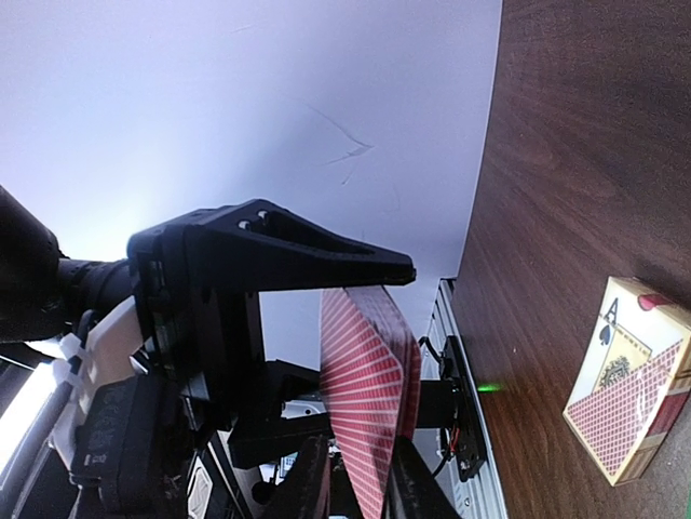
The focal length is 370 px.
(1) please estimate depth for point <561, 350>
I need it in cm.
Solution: 23.0 cm
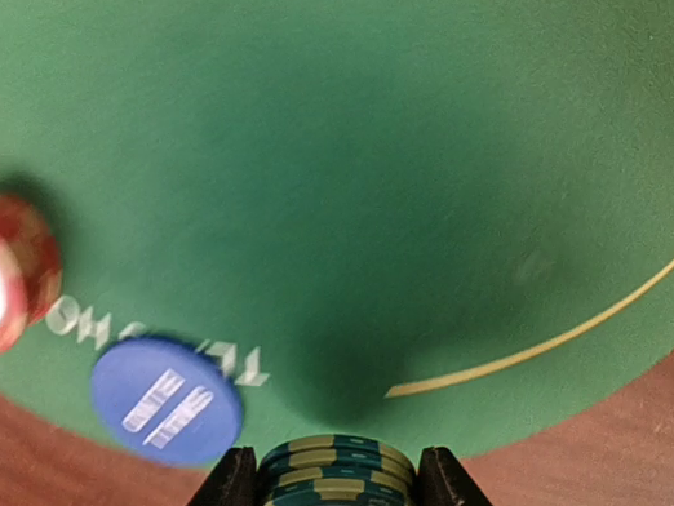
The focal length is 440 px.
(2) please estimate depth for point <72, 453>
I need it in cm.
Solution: 13.4 cm
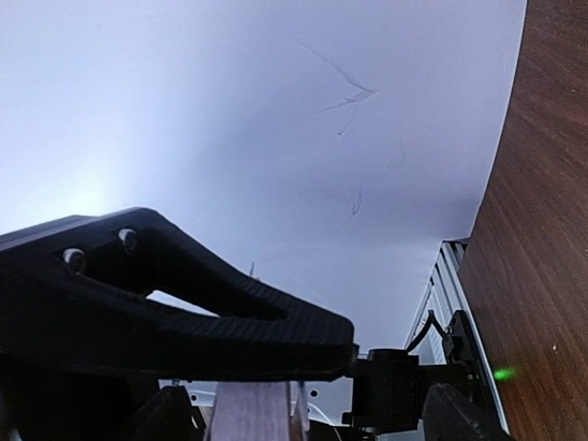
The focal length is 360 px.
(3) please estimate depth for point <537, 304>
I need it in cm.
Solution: 26.0 cm
